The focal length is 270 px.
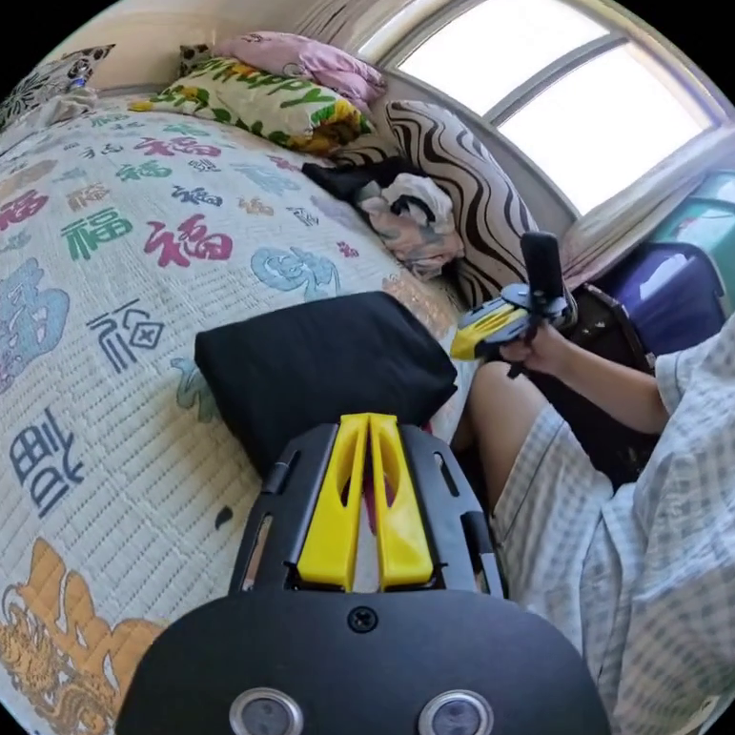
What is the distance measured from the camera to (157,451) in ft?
0.516

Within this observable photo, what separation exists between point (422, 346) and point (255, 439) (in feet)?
0.820

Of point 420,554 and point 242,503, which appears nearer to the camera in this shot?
point 420,554

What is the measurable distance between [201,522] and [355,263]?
1.493 ft

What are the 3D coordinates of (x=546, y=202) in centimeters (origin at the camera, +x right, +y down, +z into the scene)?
(72.7, -71.5, 86.0)

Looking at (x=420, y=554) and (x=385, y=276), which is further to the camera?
(x=385, y=276)

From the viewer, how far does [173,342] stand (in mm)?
208

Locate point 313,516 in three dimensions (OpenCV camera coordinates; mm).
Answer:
(-16, 43, 69)

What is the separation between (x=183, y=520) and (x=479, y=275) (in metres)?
0.751

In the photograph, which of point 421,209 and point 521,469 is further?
point 421,209

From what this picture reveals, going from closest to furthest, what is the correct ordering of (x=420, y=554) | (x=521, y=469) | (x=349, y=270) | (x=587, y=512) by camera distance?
(x=420, y=554) → (x=587, y=512) → (x=521, y=469) → (x=349, y=270)

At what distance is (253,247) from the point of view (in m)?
0.338

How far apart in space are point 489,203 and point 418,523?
79.9cm

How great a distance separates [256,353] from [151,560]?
0.173m

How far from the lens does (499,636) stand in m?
0.032

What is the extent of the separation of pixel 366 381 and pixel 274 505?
19.4cm

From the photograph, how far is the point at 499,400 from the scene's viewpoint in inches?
18.33

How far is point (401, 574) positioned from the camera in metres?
0.053

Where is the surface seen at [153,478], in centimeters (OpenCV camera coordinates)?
(-15.7, 7.3, 14.6)

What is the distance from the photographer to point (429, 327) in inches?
19.93

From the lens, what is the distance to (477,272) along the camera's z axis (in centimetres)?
65.6

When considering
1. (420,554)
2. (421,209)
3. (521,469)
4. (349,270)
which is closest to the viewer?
(420,554)

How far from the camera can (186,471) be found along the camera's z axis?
16.3 cm
